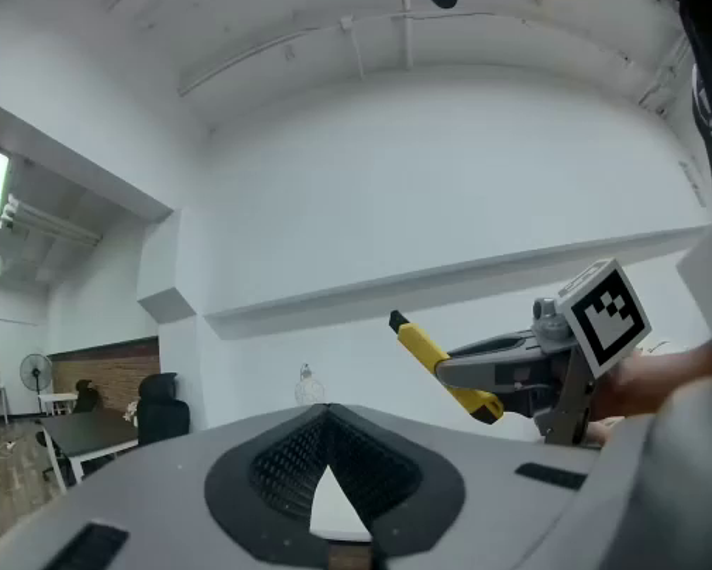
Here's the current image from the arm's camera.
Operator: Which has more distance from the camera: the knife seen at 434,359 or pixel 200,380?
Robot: It would be pixel 200,380.
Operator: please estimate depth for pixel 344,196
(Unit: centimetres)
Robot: Its depth is about 102.8 centimetres.
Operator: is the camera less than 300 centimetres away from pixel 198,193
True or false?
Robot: true
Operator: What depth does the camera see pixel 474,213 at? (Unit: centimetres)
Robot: I'd estimate 91.2 centimetres.
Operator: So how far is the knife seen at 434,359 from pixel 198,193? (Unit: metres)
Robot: It's about 1.750 metres.
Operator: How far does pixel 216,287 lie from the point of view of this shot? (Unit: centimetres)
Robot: 103.0 centimetres or so.
